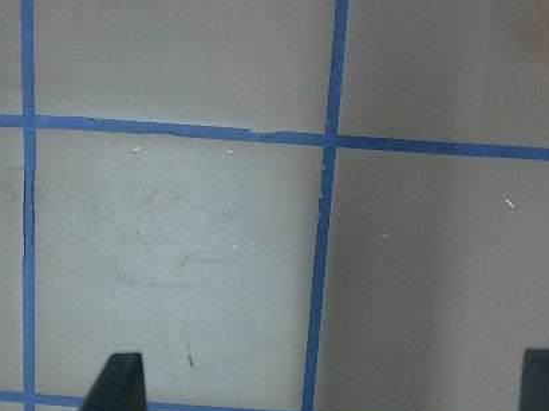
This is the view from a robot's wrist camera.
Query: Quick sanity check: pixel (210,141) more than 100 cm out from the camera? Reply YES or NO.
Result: NO
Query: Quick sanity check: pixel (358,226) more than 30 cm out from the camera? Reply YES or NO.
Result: YES
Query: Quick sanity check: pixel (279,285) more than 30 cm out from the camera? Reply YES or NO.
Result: YES
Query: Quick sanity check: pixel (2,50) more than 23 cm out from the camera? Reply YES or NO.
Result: YES
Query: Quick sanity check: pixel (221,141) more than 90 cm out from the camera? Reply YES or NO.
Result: NO
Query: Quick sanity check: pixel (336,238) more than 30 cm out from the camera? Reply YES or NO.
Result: YES
